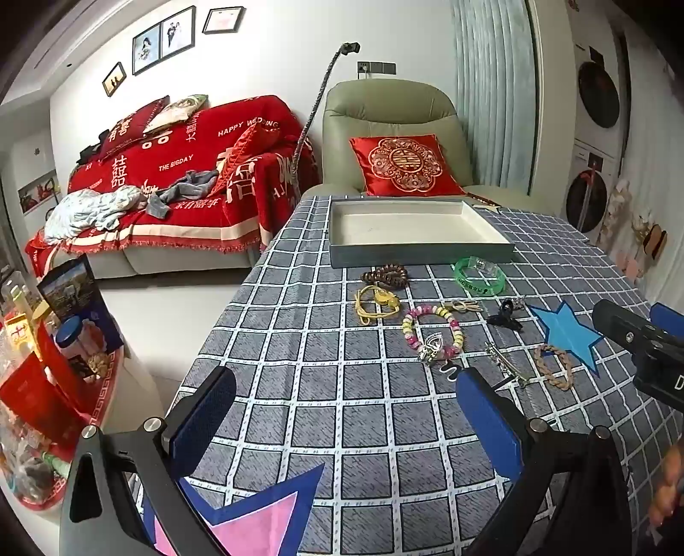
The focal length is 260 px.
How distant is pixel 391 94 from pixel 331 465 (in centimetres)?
146.4

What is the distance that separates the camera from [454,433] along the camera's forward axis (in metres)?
0.17

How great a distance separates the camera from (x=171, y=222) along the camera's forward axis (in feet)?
3.27

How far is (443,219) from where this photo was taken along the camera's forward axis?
0.50m

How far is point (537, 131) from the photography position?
815 mm

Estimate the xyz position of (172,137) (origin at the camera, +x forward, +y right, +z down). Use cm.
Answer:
(127.6, -117.7, -105.5)

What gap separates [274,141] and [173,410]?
1411 mm

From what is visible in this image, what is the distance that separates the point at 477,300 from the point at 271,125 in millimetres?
1547

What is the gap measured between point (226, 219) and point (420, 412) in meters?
1.01

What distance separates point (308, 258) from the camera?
1.289 feet

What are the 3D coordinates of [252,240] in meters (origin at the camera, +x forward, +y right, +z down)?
(1.001, -0.373, -0.211)

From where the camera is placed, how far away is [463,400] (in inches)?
3.77

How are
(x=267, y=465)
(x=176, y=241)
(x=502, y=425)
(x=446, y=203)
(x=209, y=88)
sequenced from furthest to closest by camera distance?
1. (x=209, y=88)
2. (x=176, y=241)
3. (x=446, y=203)
4. (x=267, y=465)
5. (x=502, y=425)

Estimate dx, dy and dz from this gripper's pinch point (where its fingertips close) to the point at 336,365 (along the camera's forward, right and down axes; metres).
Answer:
(0.105, -0.008, 0.032)

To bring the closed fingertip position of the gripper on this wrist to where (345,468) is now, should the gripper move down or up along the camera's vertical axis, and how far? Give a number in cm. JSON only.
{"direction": "down", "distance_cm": 8.9}

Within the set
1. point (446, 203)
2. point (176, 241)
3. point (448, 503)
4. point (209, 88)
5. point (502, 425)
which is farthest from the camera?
point (209, 88)

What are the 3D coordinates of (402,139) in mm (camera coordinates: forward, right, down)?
(1028, 256, -689)

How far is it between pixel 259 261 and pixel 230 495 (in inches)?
12.70

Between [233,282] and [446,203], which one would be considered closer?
[446,203]

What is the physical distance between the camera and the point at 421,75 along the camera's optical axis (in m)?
1.29

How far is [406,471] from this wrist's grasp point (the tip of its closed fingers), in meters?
0.10

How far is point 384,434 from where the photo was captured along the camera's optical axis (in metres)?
0.18

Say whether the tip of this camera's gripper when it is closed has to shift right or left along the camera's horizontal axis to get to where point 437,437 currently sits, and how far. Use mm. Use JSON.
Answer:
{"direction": "right", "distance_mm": 70}

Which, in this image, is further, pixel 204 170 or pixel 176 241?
pixel 204 170

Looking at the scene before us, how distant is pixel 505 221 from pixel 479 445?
0.53 m

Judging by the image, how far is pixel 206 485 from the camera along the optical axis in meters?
0.14

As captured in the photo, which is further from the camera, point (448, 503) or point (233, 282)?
point (233, 282)
